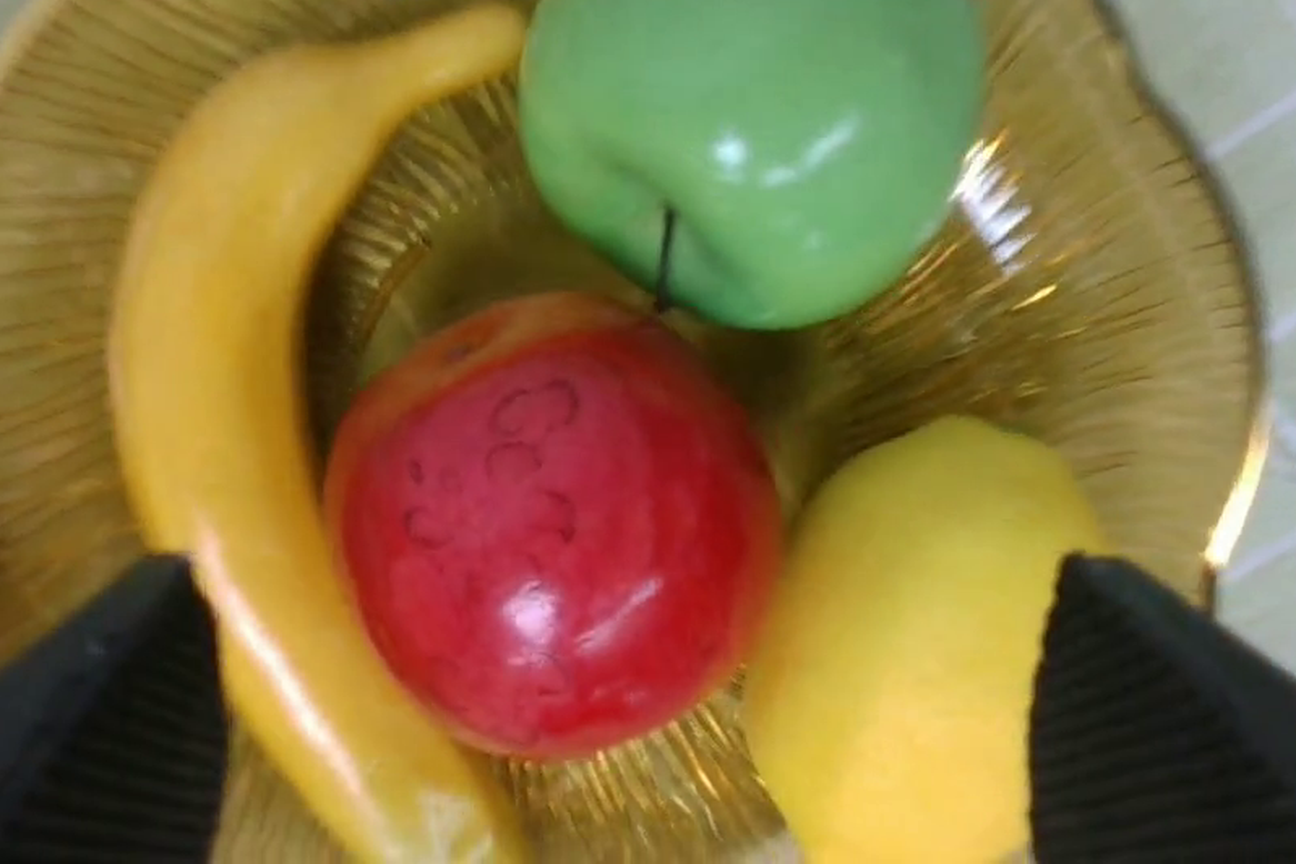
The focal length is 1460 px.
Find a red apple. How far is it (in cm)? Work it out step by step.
Position in the image: (553, 526)
Endpoints: (478, 312), (638, 737)
Apparent size = sqrt((638 - 478)^2 + (737 - 312)^2) = 454 px
Actual size: about 7.5 cm
Depth = focal length * actual size / apparent size = 1460 * 7.5 / 454 = 24.1 cm
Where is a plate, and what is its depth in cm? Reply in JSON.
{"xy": [42, 101], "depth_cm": 25.8}
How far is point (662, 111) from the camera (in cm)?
21.9
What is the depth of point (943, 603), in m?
0.25
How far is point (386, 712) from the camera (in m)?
0.25
